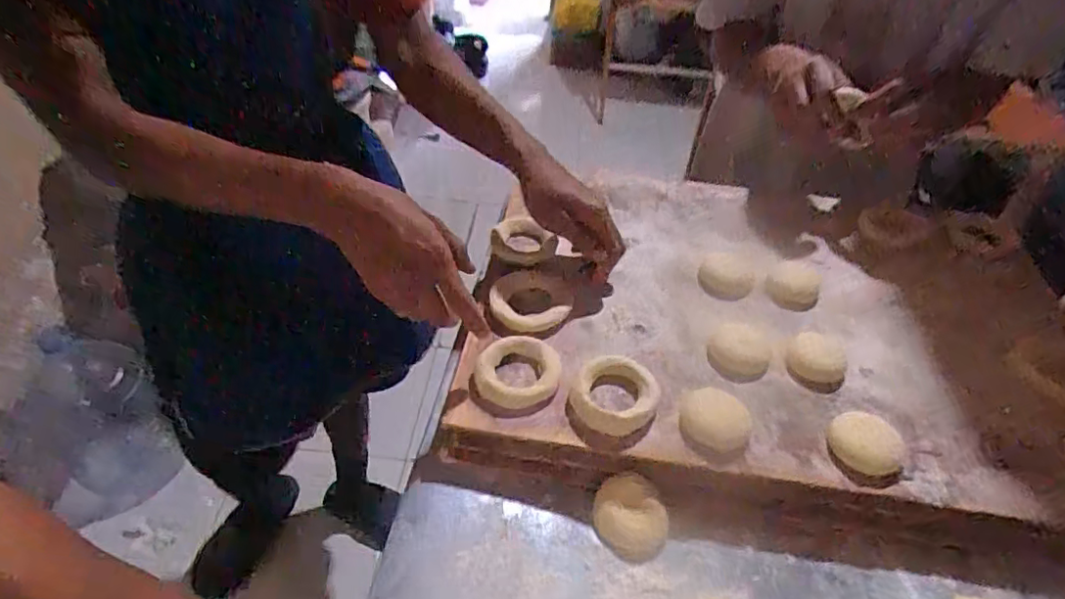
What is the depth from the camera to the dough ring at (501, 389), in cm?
51.8
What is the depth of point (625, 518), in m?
0.454
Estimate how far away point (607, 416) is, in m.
0.493
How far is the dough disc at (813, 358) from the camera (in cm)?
54.6
